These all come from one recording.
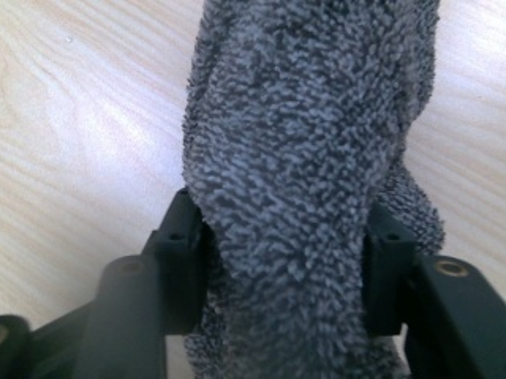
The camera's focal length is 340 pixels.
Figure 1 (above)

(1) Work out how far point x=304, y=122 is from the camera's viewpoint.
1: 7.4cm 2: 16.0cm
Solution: 1
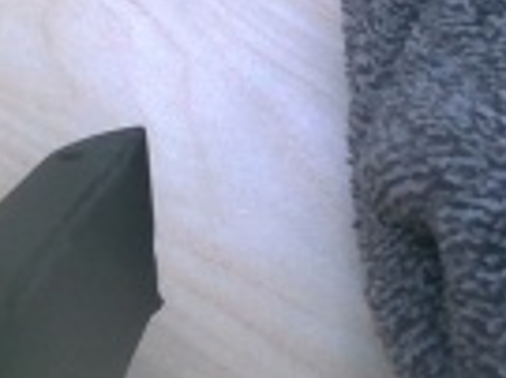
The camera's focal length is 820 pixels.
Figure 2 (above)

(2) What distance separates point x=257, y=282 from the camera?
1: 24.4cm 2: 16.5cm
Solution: 2
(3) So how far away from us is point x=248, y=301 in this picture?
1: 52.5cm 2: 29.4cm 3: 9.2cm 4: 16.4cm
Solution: 4
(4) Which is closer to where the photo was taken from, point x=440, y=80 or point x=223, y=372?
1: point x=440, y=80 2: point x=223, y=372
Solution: 1
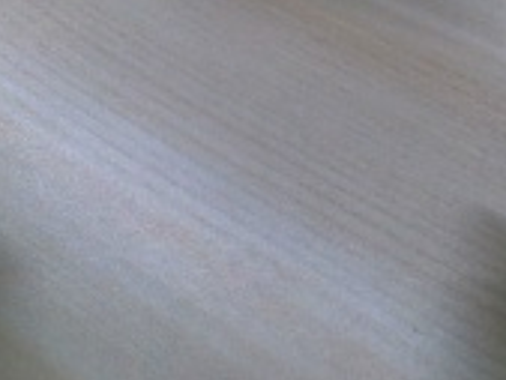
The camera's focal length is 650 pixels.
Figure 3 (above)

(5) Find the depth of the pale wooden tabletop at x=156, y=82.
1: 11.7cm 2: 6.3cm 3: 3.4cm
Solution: 1
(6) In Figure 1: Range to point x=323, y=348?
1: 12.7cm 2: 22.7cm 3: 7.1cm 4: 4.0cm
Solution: 3
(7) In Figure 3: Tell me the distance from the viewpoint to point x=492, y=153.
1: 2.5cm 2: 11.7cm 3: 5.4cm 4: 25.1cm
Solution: 2
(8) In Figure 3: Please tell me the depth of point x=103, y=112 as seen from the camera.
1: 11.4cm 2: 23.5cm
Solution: 1
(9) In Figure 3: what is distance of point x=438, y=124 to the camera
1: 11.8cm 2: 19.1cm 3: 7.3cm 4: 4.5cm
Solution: 1
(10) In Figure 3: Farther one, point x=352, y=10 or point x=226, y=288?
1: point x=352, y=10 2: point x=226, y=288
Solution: 1
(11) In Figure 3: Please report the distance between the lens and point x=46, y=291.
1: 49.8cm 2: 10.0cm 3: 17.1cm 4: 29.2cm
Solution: 2
